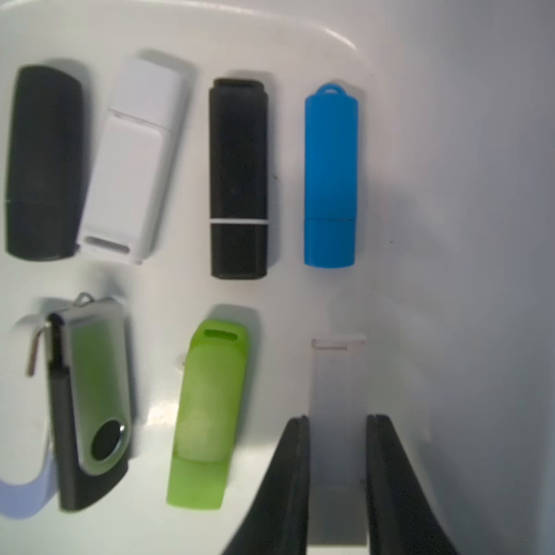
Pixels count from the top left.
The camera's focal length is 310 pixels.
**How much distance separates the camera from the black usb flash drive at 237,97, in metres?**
0.096

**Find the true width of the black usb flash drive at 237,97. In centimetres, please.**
1.7

